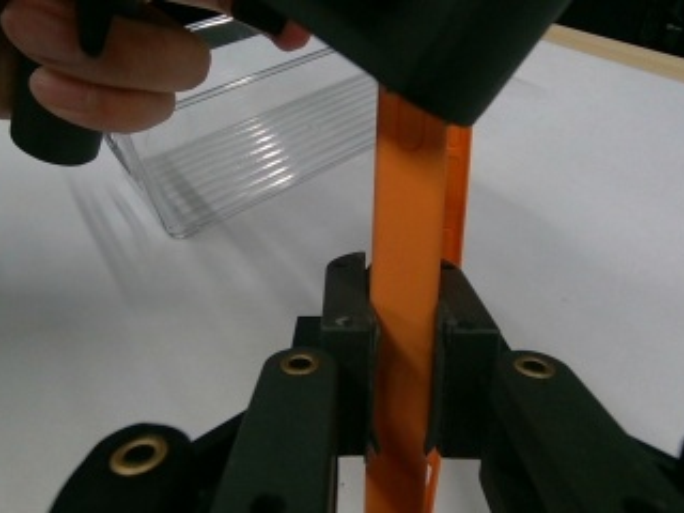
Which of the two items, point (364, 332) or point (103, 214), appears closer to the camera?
point (364, 332)

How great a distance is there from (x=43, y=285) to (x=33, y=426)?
84 millimetres

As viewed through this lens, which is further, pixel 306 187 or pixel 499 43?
pixel 306 187

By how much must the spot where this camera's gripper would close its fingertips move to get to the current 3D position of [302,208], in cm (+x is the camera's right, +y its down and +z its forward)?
(-3.2, -3.4, 15.7)

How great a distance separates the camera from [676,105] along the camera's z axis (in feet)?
1.047

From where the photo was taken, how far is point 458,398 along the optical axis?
73 millimetres

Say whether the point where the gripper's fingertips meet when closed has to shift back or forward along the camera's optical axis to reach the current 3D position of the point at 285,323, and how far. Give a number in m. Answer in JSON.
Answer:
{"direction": "forward", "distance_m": 0.099}

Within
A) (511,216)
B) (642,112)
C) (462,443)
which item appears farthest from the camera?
(642,112)

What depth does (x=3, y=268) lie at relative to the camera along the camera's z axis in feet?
0.836

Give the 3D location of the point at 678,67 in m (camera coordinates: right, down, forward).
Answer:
(0.299, -0.168, 0.408)

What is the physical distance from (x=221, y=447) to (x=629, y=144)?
31.8 cm

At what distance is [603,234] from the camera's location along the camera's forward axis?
0.773 ft

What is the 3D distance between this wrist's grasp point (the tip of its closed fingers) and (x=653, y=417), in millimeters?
129

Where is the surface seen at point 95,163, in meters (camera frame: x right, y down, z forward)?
(-0.172, -0.065, 0.323)

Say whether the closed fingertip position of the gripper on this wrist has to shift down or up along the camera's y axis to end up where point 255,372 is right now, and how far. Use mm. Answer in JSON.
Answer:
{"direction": "down", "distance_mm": 42}

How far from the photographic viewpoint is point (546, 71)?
370 millimetres

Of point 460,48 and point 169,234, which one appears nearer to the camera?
point 460,48

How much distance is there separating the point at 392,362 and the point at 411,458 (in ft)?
0.062

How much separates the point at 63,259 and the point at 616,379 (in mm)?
275

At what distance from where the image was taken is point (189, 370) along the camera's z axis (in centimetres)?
19.8

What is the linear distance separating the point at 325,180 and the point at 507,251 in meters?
0.116

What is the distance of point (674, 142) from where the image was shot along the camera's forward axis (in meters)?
0.288

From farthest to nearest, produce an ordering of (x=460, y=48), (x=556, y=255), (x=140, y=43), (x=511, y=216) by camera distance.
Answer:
(x=511, y=216)
(x=556, y=255)
(x=140, y=43)
(x=460, y=48)

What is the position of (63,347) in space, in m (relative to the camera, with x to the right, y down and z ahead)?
(-0.128, 0.042, 0.213)

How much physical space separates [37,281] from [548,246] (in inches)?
10.46

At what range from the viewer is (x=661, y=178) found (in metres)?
0.264

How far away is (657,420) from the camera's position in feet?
0.547
